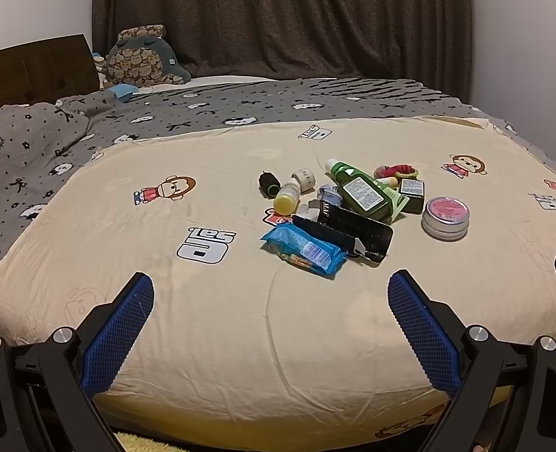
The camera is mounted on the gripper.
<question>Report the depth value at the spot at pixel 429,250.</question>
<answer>1.1 feet.</answer>
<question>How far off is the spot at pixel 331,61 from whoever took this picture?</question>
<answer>4.8 feet.</answer>
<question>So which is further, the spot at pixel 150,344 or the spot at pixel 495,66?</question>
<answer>The spot at pixel 495,66.</answer>
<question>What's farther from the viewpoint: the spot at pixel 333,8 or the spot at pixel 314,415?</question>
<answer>The spot at pixel 333,8.</answer>
